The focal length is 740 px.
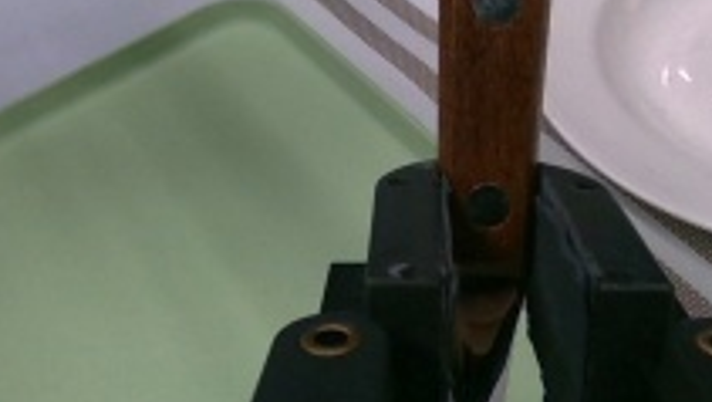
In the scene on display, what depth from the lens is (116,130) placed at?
33.4 cm

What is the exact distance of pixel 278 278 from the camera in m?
0.266

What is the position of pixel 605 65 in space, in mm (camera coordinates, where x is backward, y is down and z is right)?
(-272, -52, 96)

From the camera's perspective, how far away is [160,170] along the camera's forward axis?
0.314 metres

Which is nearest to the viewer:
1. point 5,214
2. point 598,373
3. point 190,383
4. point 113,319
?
point 598,373

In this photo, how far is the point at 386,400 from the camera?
6.2cm

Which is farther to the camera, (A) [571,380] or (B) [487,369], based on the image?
(B) [487,369]

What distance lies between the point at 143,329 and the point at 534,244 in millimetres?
203

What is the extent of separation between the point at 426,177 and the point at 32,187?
10.81 inches

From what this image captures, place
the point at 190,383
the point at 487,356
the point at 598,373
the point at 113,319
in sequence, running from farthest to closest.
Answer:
the point at 113,319 > the point at 190,383 > the point at 487,356 > the point at 598,373

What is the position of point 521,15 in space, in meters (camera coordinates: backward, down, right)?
(-0.077, -0.020, 0.018)

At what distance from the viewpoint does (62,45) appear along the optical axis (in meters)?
0.391

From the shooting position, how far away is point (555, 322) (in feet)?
0.271

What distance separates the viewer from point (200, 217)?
0.957ft

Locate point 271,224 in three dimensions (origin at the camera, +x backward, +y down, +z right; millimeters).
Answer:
(-283, 9, -31)

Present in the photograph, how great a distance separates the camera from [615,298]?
0.069 meters

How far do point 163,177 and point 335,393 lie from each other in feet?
0.857

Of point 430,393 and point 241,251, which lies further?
point 241,251

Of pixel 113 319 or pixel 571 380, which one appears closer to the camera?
pixel 571 380

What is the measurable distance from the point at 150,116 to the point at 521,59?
0.925ft

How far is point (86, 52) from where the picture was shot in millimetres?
384

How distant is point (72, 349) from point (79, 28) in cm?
20.1

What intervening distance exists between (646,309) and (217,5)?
12.97 inches
